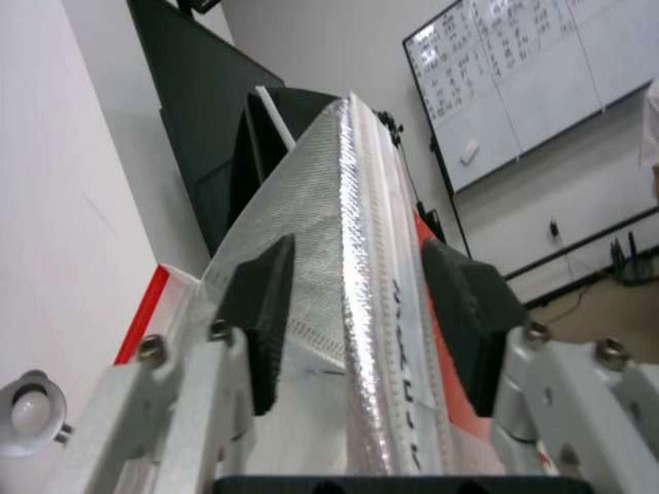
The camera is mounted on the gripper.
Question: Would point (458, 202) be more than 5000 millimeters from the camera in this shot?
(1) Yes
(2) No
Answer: (2) No

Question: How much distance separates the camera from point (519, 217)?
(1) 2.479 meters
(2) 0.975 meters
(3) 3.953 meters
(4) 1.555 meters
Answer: (1) 2.479 meters

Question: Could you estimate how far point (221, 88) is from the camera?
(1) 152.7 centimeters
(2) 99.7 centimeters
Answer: (2) 99.7 centimeters

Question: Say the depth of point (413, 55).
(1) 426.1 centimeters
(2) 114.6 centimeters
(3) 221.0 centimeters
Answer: (3) 221.0 centimeters

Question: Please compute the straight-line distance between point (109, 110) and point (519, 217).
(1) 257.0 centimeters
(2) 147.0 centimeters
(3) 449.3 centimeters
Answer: (1) 257.0 centimeters

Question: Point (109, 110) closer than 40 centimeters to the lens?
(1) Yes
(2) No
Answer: (2) No

